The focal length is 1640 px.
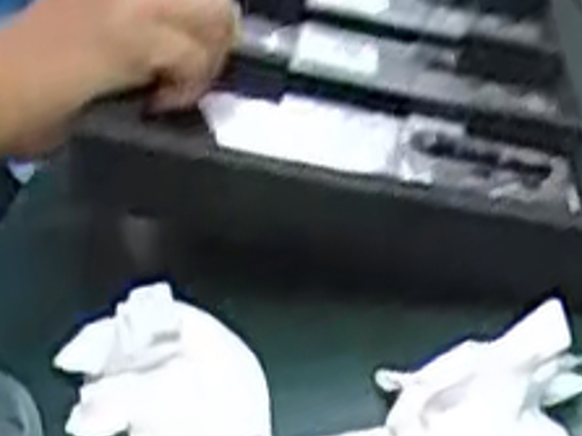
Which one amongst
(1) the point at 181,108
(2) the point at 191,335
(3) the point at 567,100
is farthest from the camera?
(3) the point at 567,100

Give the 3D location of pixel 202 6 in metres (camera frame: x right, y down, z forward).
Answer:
(-0.040, -0.096, 0.742)

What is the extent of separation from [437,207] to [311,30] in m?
0.184

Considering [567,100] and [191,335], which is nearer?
[191,335]

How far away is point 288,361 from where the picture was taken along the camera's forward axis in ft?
2.102

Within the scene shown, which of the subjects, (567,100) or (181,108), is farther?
(567,100)

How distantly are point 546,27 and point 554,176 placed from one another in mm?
261

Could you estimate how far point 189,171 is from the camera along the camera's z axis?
62.7cm

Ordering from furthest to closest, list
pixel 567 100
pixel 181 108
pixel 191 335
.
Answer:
pixel 567 100
pixel 181 108
pixel 191 335

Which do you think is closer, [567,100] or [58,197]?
[58,197]

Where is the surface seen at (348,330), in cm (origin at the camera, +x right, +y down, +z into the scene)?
(2.2, 4.4, 64.0)

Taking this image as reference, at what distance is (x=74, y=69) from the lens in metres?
0.670

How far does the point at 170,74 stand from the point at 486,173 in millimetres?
146

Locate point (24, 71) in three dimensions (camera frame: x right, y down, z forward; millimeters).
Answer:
(-109, -60, 668)

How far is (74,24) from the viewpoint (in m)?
0.626

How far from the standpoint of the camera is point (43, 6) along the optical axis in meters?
0.633

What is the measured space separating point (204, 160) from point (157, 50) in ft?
0.221

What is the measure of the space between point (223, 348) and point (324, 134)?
0.210 m

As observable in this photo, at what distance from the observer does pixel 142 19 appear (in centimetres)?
63.9

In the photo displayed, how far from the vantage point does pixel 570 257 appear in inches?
24.04

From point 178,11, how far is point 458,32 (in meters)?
0.212

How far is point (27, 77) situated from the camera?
676mm

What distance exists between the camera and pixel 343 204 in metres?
0.651
